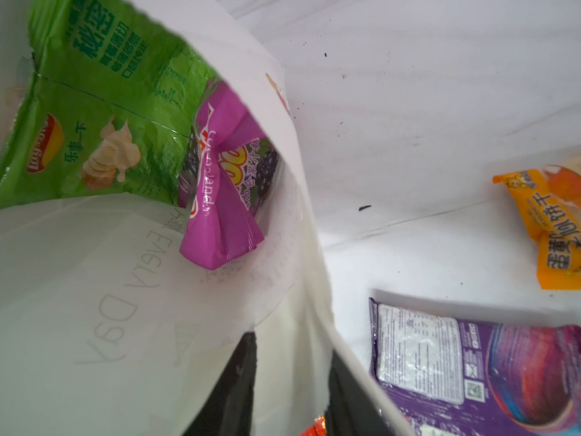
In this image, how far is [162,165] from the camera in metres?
0.24

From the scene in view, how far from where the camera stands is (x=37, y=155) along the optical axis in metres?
0.16

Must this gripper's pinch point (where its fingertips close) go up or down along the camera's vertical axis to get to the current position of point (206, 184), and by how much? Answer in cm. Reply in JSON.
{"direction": "up", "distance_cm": 6.6}

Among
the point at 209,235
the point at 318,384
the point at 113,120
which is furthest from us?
the point at 113,120

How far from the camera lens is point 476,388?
0.19 meters

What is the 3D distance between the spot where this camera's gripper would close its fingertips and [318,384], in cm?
1.8

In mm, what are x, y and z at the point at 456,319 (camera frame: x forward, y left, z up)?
(209, -138, -79)

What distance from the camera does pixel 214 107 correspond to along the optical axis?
144 mm

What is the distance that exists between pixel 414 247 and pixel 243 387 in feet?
0.71

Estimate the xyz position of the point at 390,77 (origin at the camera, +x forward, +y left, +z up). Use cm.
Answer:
(25.8, -10.7, 14.2)

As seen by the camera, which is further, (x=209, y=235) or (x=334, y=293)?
(x=334, y=293)

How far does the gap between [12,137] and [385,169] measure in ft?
0.95

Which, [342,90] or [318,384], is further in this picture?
[342,90]

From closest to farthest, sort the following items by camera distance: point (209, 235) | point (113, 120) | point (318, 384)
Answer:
point (318, 384), point (209, 235), point (113, 120)

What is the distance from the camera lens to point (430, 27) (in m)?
0.25

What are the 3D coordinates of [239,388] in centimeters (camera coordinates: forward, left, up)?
(6.8, 1.4, -4.3)

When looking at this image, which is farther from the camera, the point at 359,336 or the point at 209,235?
the point at 359,336

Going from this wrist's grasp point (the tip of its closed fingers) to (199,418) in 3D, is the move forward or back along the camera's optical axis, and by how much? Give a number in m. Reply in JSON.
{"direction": "back", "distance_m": 0.037}

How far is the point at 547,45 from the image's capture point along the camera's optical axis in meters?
0.22

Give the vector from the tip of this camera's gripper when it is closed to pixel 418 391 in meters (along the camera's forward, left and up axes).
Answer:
(0.107, -0.105, -0.083)

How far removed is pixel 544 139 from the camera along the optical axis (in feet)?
0.70

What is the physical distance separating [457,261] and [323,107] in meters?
0.20

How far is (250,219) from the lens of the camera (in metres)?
0.18

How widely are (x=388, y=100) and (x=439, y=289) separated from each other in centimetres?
18.3

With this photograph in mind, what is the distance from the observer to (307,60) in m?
0.29

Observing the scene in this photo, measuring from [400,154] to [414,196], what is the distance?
0.04m

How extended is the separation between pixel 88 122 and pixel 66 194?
57 mm
